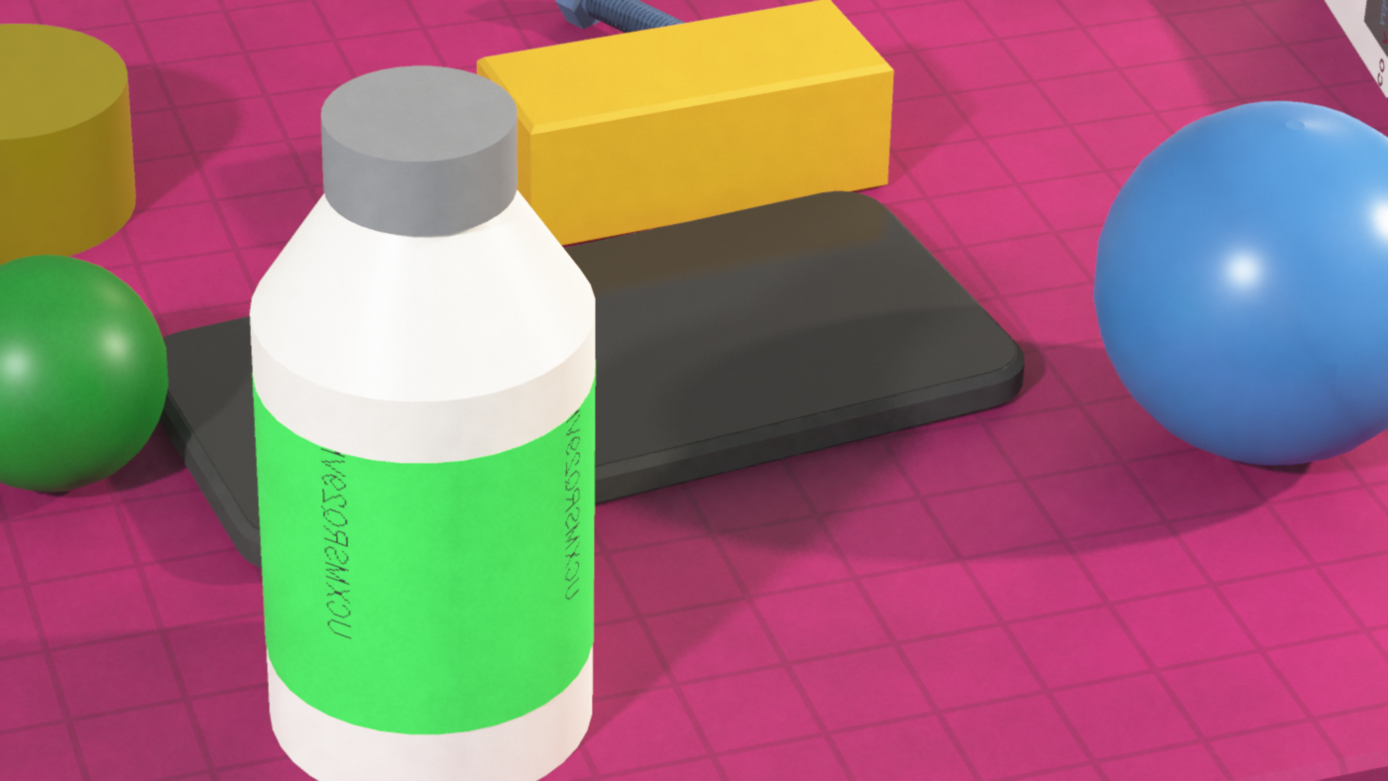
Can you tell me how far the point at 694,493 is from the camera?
0.713 metres

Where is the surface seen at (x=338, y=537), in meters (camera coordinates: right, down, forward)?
(-0.056, 0.023, 0.610)

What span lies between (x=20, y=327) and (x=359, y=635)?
0.341 ft

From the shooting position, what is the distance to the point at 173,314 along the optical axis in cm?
76.0

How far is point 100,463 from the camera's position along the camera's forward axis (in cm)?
69.4

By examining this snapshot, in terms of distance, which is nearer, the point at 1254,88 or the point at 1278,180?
the point at 1278,180

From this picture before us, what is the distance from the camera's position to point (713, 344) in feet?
2.428

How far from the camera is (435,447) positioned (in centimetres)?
59.8

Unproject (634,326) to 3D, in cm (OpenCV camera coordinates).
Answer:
(-1.1, -1.2, 74.5)

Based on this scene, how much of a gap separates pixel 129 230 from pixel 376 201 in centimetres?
20.8

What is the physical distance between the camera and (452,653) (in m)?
0.620

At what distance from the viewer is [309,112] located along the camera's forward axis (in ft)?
2.718

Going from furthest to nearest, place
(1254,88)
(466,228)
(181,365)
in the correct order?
(1254,88), (181,365), (466,228)

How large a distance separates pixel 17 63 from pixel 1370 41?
0.292m

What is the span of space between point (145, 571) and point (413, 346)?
11.8 cm

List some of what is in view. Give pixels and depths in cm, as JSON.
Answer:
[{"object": "ball", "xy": [73, 373], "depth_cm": 68.3}, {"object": "block", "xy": [696, 119], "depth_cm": 77.9}]

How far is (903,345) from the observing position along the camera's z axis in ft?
2.432

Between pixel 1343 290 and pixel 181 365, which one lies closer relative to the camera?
pixel 1343 290
